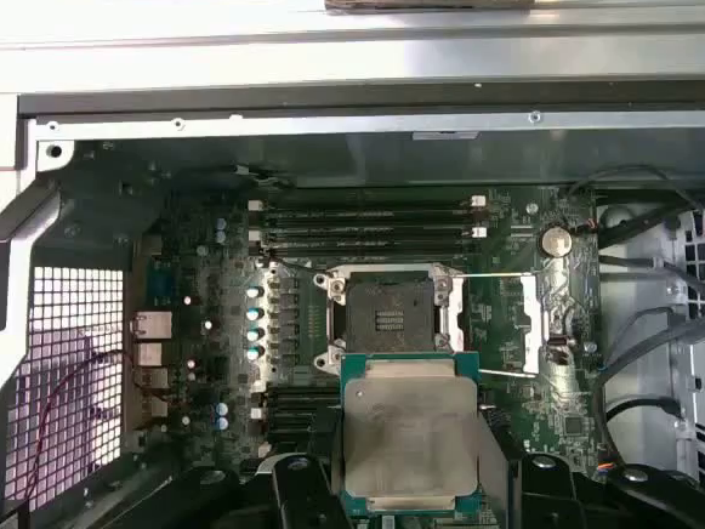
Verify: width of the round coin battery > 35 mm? No.
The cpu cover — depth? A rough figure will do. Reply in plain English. The cpu cover sits about 324 mm away.
